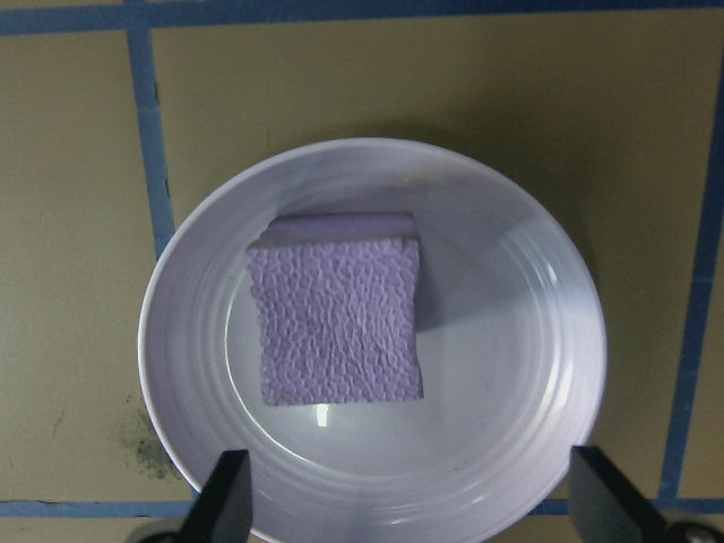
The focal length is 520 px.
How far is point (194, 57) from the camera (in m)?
0.216
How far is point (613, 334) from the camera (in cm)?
24.2
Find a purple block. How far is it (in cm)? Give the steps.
Pixel: (341, 324)
Edges: (259, 311), (414, 306)
Size in the image = sqrt((414 - 259)^2 + (311 - 306)^2) = 155 px
True size: about 5.3 cm
Distance = focal length * true size / size in the image = 520 * 5.3 / 155 = 17.8 cm
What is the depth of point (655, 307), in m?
0.238
